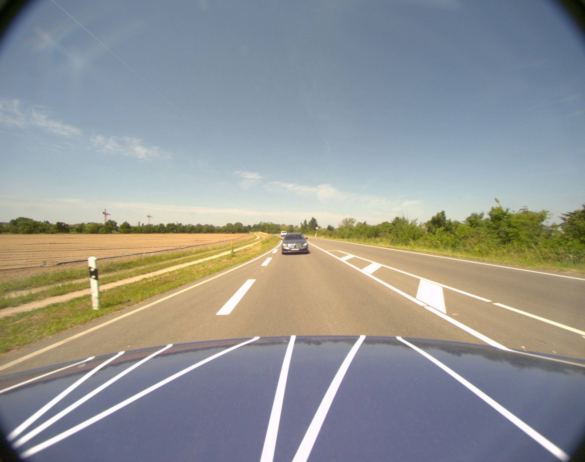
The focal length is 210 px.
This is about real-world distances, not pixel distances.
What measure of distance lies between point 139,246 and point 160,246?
3.09 m

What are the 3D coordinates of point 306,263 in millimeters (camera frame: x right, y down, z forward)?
(658, 1576, 10860)

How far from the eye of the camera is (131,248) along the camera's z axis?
924 inches

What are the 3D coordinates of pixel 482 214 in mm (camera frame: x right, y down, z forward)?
(23523, -2318, 25623)

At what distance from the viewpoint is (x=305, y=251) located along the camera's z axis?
634 inches

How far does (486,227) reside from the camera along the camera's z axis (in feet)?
83.1

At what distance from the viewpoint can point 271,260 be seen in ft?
40.7

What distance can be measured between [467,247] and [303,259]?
13064 millimetres

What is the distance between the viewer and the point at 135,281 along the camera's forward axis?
335 inches

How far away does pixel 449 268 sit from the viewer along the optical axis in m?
8.45

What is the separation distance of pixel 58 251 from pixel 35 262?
29.6ft

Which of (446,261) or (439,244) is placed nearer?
(446,261)

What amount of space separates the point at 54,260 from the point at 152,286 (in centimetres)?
1420

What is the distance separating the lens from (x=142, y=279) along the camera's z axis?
8877mm

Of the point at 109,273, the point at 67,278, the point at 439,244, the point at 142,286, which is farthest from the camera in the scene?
the point at 439,244

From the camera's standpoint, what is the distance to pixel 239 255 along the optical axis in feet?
50.7

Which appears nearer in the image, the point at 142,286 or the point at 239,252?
the point at 142,286

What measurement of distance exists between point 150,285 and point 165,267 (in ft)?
15.8

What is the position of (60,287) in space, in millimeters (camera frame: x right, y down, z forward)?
(-7371, 1697, 6496)

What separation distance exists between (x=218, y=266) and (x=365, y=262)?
7550 mm

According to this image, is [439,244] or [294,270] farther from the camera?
[439,244]

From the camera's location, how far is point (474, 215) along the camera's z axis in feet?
84.9

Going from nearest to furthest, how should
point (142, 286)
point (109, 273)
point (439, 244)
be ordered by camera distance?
point (142, 286) → point (109, 273) → point (439, 244)
